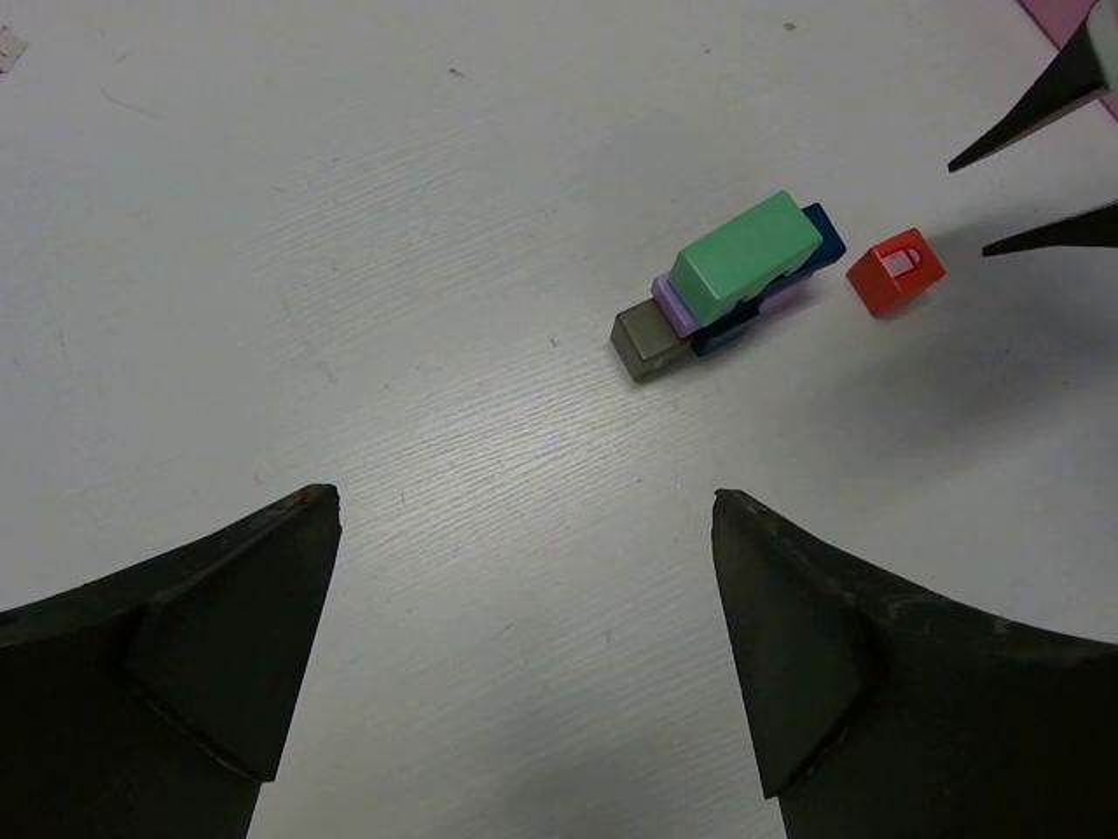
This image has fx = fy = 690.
Is the 5 cm opening of the gripper too small for the green block at pixel x=771, y=240?
Nope.
In this wrist photo, which way must the green block at pixel x=771, y=240 be shifted sideways to sit at the horizontal centre?
Left.
Which side of the image should the red block at pixel x=895, y=271 move toward to become horizontally centred?
Left.
